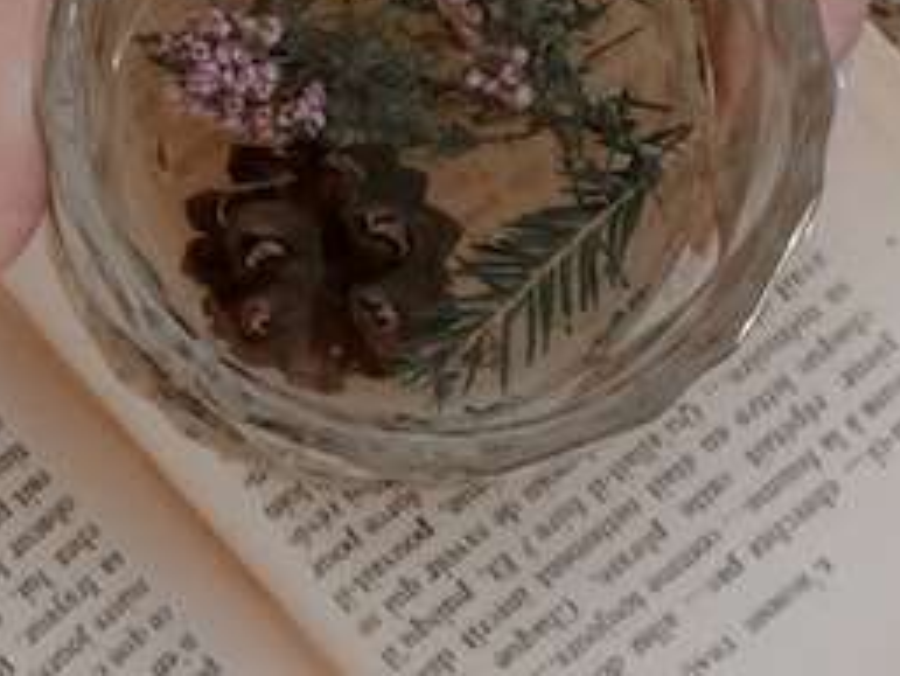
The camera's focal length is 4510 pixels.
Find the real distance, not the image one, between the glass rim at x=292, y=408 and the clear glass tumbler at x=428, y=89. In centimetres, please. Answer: 3.5 cm
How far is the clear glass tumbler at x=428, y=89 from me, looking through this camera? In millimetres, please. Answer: 450 mm
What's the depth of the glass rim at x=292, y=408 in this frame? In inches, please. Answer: 17.8 in
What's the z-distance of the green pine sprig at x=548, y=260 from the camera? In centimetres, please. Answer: 45.6 cm
